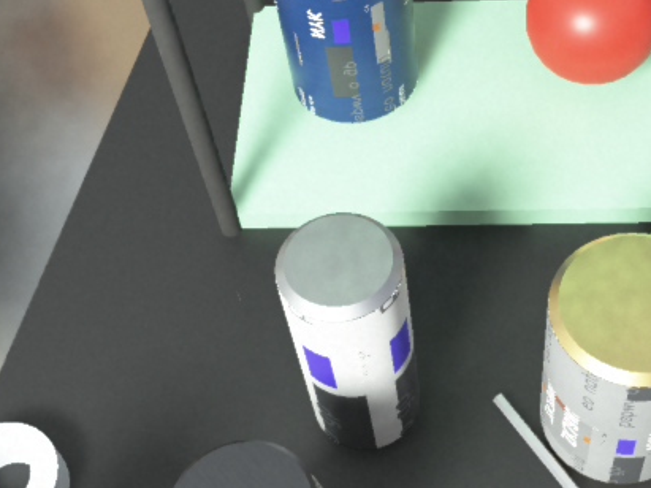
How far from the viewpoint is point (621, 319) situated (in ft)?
1.538

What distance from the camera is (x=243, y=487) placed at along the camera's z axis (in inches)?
16.92

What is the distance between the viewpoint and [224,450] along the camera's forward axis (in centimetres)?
43.9

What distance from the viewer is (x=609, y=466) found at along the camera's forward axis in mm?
525

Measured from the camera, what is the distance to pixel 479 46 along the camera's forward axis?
689 mm

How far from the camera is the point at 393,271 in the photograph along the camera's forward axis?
46.8cm

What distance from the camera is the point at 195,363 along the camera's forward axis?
609 mm

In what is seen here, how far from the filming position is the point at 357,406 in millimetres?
525

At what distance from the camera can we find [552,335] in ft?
1.573
